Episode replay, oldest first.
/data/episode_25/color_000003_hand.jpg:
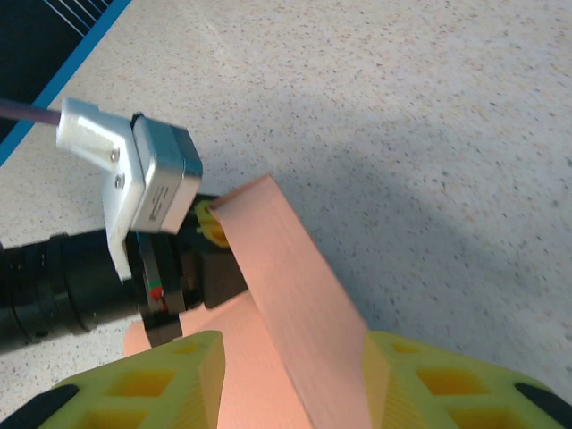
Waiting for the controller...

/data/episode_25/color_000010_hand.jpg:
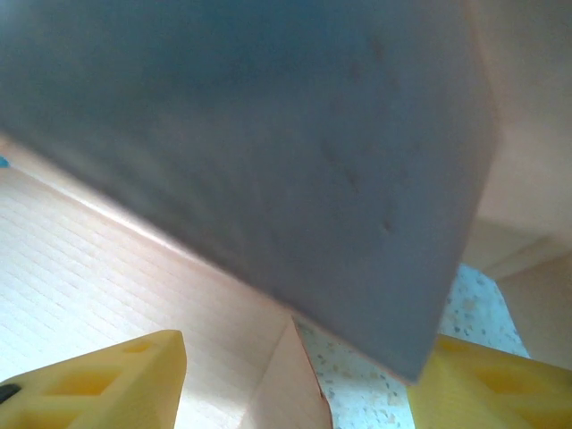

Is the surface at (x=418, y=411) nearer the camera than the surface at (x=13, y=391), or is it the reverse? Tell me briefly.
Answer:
The surface at (x=13, y=391), by the look of it.
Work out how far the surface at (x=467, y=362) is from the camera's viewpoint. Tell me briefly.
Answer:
71 millimeters from the camera.
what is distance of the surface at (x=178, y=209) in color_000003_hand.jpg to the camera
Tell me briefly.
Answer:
About 162 millimeters.
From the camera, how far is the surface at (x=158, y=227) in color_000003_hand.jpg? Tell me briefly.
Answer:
Roughly 165 millimeters.
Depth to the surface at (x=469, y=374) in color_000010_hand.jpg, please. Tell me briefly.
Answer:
Approximately 67 millimeters.
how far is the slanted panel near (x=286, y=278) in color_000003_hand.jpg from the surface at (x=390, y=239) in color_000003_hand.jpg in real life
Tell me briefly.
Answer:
Around 124 millimeters, point to point.
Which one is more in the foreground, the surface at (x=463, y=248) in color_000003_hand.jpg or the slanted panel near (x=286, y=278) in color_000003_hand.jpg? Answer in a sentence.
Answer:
The slanted panel near (x=286, y=278) in color_000003_hand.jpg is closer to the camera.
